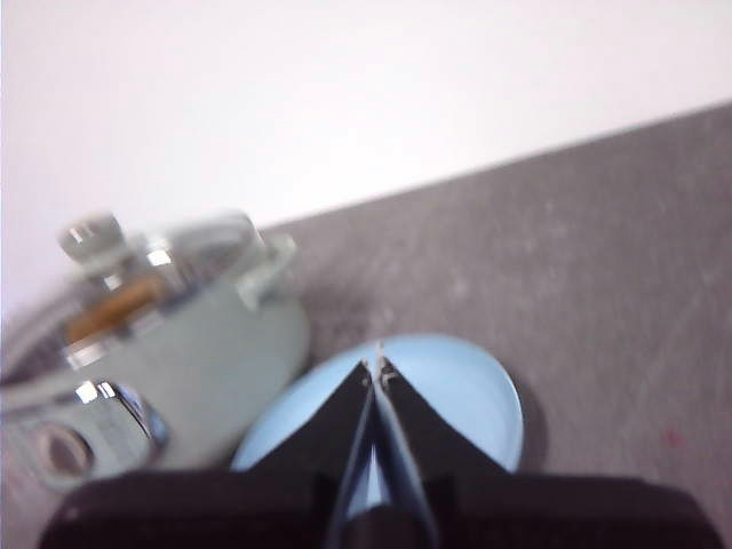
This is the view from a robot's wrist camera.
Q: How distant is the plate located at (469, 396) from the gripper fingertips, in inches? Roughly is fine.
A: The gap is 10 in.
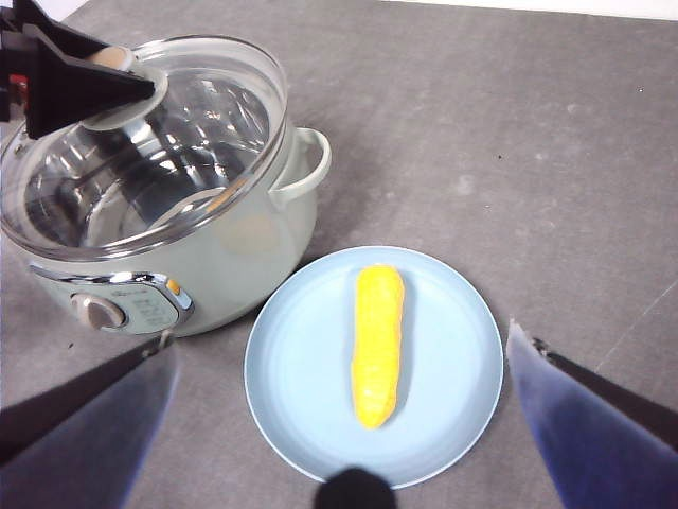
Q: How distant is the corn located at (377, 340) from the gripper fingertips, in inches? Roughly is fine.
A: The gap is 9 in.
